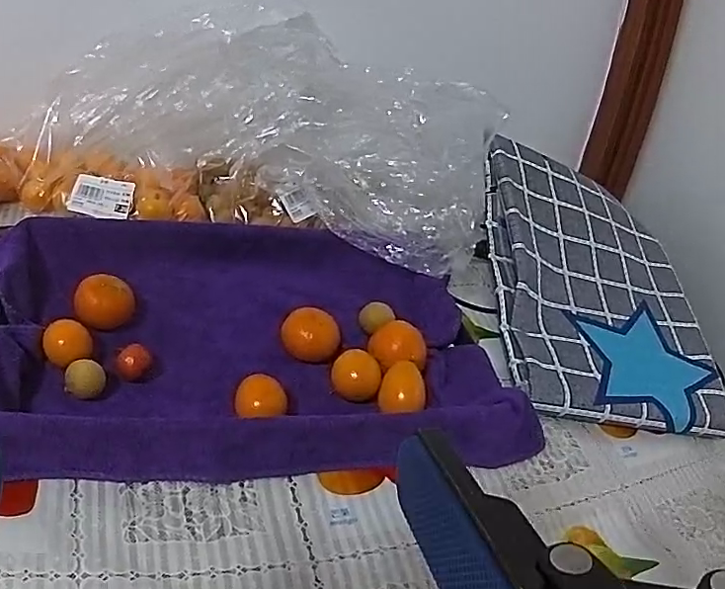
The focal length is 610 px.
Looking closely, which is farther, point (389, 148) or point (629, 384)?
point (389, 148)

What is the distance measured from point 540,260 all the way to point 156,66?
0.399 metres

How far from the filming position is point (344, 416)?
13.73 inches

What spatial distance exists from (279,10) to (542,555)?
0.590m

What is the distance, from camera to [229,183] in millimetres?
539

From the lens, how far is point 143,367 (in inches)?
14.19

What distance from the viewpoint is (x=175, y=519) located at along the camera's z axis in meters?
0.303

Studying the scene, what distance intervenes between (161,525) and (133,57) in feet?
1.336

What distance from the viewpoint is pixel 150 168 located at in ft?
1.705

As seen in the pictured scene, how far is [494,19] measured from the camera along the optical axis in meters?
0.656

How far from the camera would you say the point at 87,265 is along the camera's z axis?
1.415 ft

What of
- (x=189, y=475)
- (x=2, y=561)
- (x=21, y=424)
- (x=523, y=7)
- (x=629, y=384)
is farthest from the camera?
(x=523, y=7)

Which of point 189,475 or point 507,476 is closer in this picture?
point 189,475

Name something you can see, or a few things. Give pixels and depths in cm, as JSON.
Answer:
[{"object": "purple towel", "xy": [210, 429], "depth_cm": 31.6}, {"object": "fruit-print tablecloth", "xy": [210, 528], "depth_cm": 30.5}]

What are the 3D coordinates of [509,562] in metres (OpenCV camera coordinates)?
(0.024, 0.039, 0.084)

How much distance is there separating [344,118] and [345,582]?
1.269ft

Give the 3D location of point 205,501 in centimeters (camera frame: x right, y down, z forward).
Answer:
(-8.3, 11.7, 31.8)

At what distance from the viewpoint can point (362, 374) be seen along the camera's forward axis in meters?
0.396
